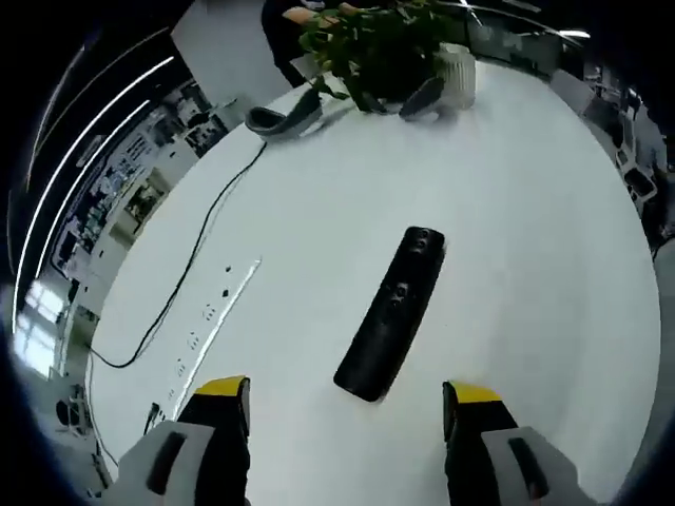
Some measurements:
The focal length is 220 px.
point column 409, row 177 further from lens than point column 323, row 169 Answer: No.
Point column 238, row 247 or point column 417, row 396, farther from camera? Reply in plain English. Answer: The more distant is point column 238, row 247.
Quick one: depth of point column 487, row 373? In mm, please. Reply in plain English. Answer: About 136 millimeters.
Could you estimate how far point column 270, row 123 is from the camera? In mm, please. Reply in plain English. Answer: I'd say 373 millimeters.
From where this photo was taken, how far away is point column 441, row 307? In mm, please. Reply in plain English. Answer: That's 173 millimeters.
